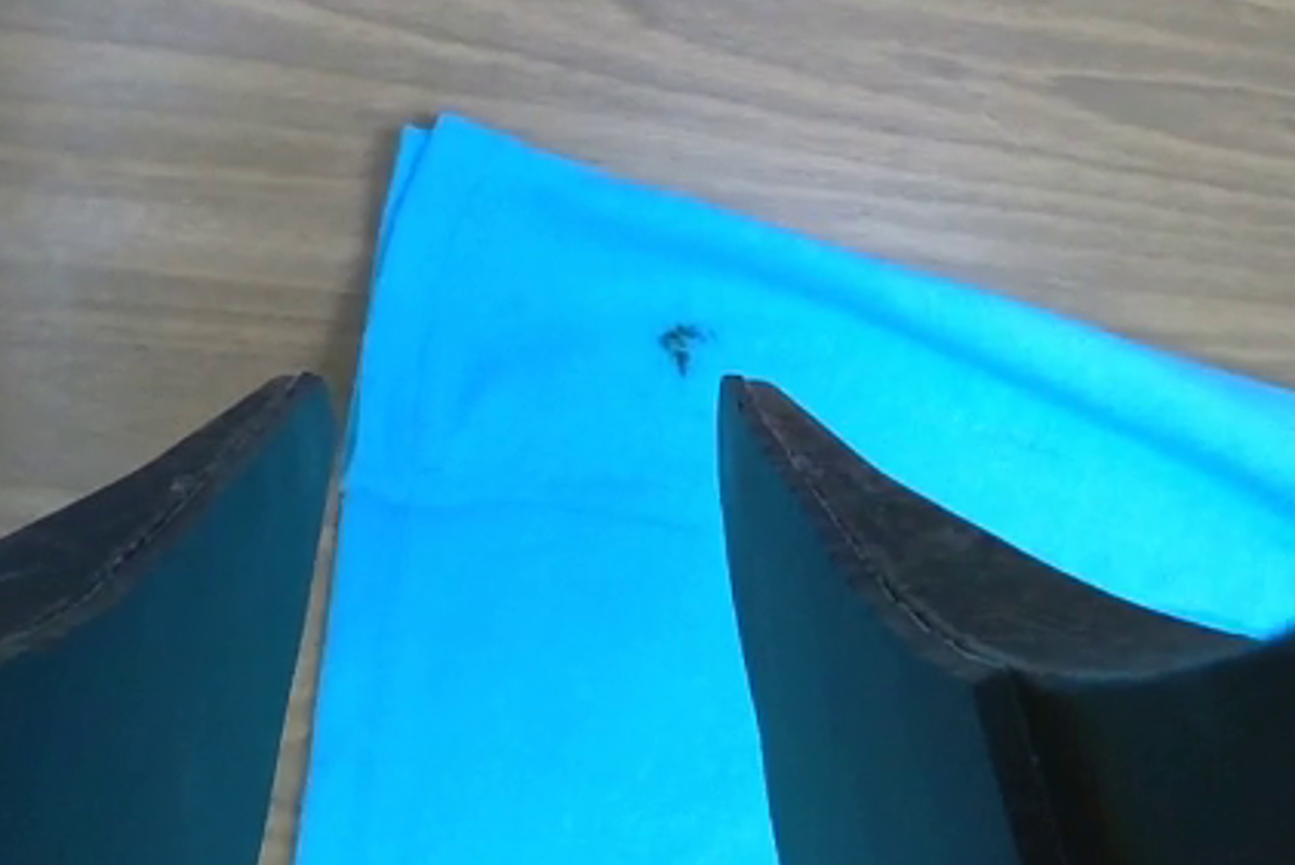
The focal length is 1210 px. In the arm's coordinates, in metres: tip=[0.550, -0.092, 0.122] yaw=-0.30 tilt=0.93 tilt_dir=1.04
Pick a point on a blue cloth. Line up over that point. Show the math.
Blue cloth: pixel (536, 792)
Where the gripper would land: (394, 354)
Error right in the image ~ 0.031 m
Error up in the image ~ -0.095 m
Image right, in the arm's axes = (cos(yaw), sin(yaw)) = (cos(-0.30), sin(-0.30)) = (0.955, -0.296)
Image up, in the arm's axes = (-sin(yaw), cos(yaw)) = (0.296, 0.955)
Move = error right * image right + error up * image up = 0.031 * (0.955, -0.296) + (-0.095) * (0.296, 0.955) = (0.001, -0.100) m
Target = tip + move = (0.550, -0.092) + (0.001, -0.100) = (0.551, -0.192) m
Distance to move = sqrt(0.001**2 + (-0.100)**2) = 0.100 m
Lined up before moving (within 0.02 m)? 0.100 >= 0.02, so no
